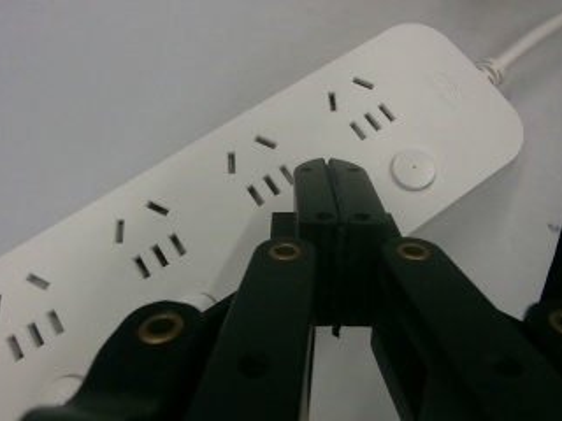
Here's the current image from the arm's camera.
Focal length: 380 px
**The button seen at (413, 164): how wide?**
0.014 metres

